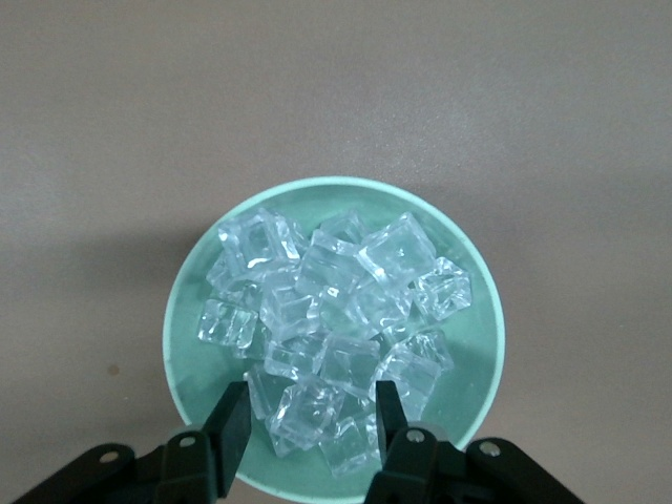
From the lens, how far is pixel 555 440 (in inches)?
8.83

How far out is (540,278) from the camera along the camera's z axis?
212mm

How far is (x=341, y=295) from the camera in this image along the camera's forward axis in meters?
0.17

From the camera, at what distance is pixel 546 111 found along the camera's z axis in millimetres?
202

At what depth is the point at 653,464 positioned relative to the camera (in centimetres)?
22.8

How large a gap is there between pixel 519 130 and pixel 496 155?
1.7 centimetres

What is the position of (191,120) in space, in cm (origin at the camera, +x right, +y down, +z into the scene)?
(-7.2, -6.5, 19.8)

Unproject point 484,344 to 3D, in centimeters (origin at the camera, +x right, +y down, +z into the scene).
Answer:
(6.0, 3.7, 16.6)

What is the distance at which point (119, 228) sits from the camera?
204 millimetres

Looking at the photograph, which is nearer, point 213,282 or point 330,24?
point 213,282

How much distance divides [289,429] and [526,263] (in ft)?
0.47

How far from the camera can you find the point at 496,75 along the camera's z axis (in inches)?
7.83

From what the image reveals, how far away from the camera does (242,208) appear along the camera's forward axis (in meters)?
0.15

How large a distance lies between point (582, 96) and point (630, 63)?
2.8 centimetres

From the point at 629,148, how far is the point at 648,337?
0.334 ft

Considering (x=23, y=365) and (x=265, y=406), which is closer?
(x=265, y=406)

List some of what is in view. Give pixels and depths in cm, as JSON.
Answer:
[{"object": "ice", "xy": [319, 337], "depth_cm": 17.5}]
